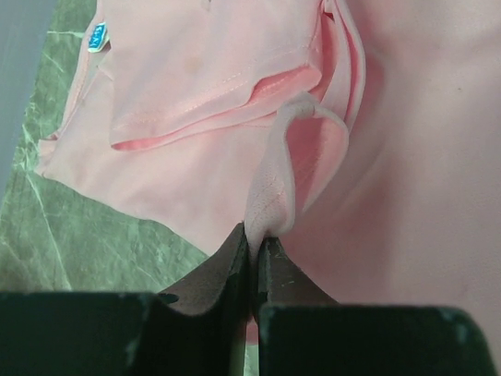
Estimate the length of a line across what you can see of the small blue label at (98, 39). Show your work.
Physical size ≈ 2.2 cm
Endpoints: (98, 24), (98, 52)
Size in the image = 52 − 24 = 28 px
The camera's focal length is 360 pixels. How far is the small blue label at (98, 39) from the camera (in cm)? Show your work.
Distance = focal length × physical size / size in the image = 360 × 2.2 / 28 = 28.3 cm
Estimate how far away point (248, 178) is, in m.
0.219
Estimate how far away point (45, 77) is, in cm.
31.1
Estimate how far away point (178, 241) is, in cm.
24.5
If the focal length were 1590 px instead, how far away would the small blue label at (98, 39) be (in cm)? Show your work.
Distance = focal length × physical size / size in the image = 1590 × 2.2 / 28 = 124.9 cm
